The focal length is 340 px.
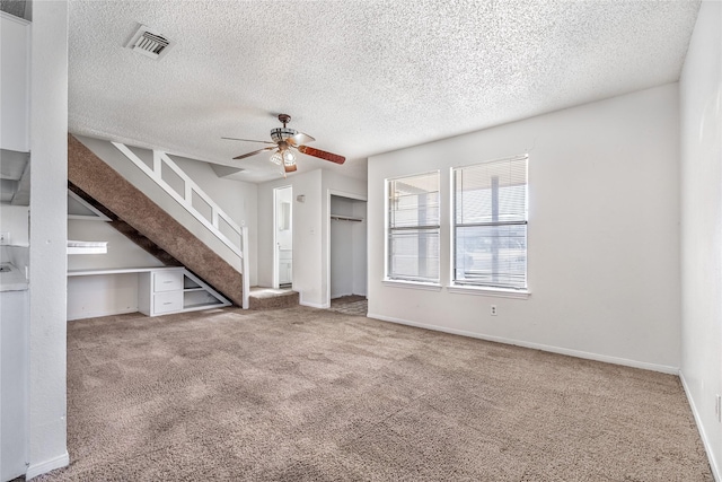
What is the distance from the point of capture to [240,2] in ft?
6.64

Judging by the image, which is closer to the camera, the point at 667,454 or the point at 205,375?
the point at 667,454

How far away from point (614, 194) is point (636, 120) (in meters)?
0.69

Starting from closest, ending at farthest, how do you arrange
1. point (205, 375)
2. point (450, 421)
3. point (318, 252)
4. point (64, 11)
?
point (64, 11)
point (450, 421)
point (205, 375)
point (318, 252)

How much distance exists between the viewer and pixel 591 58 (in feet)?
8.51

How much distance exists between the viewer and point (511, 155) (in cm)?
389

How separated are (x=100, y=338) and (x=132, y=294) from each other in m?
1.66

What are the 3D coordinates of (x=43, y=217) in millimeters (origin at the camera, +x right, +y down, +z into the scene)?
(-1508, -113, 1612)

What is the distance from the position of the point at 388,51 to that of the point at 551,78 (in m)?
1.47

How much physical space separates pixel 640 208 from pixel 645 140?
0.61 meters

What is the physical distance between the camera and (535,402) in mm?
2400

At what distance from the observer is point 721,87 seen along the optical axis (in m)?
1.66

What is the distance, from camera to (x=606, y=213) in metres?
3.27

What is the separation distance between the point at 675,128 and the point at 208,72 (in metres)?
4.03

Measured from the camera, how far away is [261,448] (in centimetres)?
183

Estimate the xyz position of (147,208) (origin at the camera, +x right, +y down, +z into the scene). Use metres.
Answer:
(-2.83, -0.43, 4.50)

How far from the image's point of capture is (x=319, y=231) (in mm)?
6066

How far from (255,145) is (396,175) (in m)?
2.06

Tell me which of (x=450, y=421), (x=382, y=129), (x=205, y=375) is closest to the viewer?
(x=450, y=421)

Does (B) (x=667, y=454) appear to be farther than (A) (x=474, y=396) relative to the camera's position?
No

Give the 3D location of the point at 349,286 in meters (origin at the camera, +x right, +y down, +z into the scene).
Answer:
(-0.27, 1.04, 7.80)

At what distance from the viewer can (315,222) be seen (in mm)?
6145

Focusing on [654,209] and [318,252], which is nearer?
[654,209]
